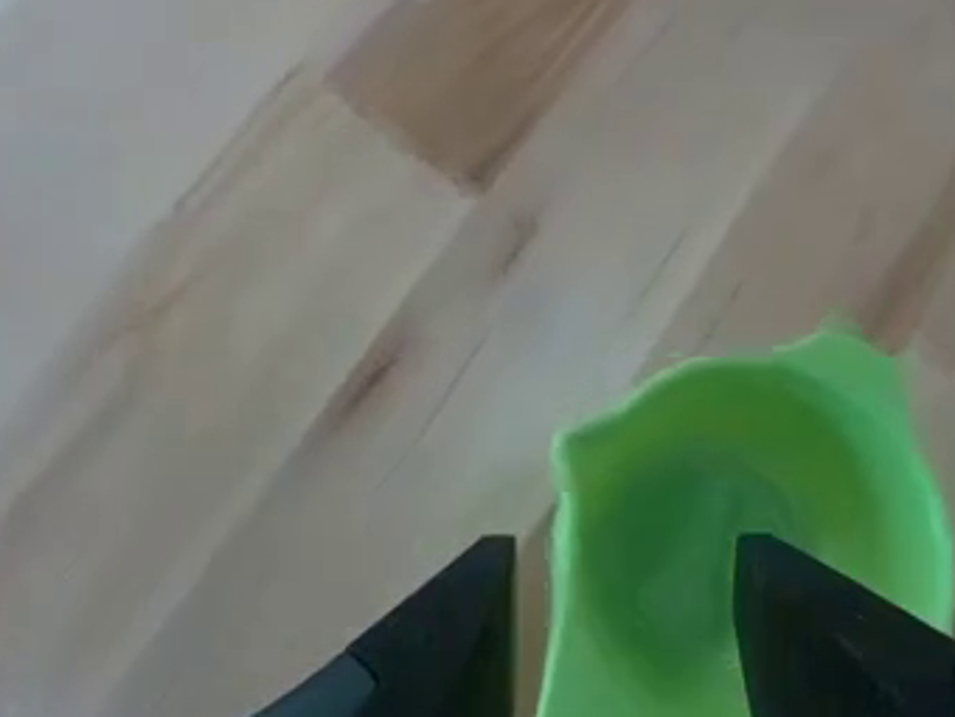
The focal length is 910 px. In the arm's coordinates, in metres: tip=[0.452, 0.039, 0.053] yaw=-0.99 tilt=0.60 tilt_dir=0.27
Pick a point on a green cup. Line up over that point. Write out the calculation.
Green cup: pixel (756, 442)
Going straight down, the gripper lands at: (545, 595)
Error right in the picture ≈ 0.036 m
Error up in the picture ≈ 0.027 m
Picture right, in the arm's axes = (cos(yaw), sin(yaw)) = (cos(-0.99), sin(-0.99)) = (0.549, -0.836)
Picture up, in the arm's axes = (-sin(yaw), cos(yaw)) = (0.836, 0.549)
Move = error right × picture right + error up × picture up = 0.036 × (0.549, -0.836) + 0.027 × (0.836, 0.549) = (0.042, -0.015) m
New position = tip + move = (0.452, 0.039) + (0.042, -0.015) = (0.494, 0.024) m
Distance to move = √(0.042² + (-0.015)²) = 0.045 m
Lined up already (within 0.02 m)? 0.045 ≥ 0.02, so no
